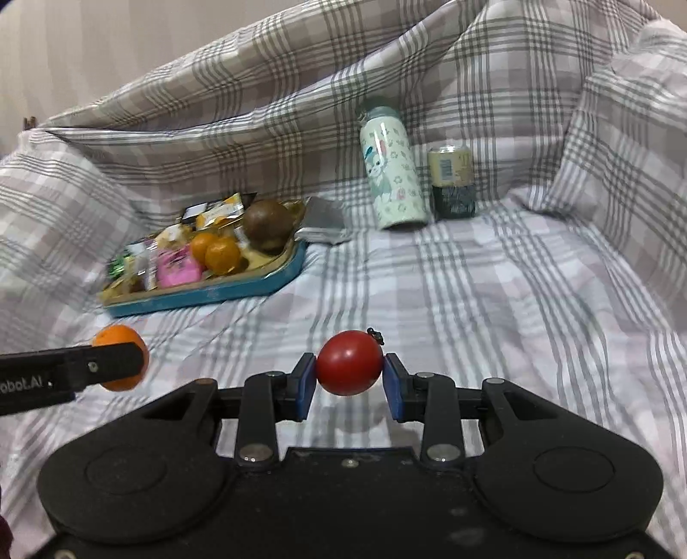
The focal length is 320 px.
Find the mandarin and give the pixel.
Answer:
(122, 335)

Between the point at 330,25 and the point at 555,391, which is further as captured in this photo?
the point at 330,25

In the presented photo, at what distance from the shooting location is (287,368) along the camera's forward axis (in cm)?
24.0

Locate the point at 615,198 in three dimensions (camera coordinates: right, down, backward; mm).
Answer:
(285, -92, -250)

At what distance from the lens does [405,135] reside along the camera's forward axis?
0.394 m

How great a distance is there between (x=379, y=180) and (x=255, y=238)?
0.543 feet

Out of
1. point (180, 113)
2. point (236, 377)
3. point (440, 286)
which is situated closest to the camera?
point (236, 377)

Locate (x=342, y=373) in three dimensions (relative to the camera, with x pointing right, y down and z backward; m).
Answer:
(-0.004, 0.037, -0.131)

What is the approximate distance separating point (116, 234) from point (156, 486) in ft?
1.839

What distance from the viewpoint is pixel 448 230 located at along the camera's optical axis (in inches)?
14.44

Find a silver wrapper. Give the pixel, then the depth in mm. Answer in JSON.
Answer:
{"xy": [324, 222], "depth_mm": 399}

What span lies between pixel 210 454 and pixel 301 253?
1.022 feet

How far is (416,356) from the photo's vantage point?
0.229 meters

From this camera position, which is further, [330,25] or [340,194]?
[340,194]

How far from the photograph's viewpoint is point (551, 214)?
0.349 meters

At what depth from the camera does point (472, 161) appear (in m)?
0.369

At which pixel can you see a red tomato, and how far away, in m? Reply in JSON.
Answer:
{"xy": [350, 362], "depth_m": 0.132}

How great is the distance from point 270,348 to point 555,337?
0.231 meters

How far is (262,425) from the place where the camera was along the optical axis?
67 millimetres

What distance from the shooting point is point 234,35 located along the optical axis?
0.339 m
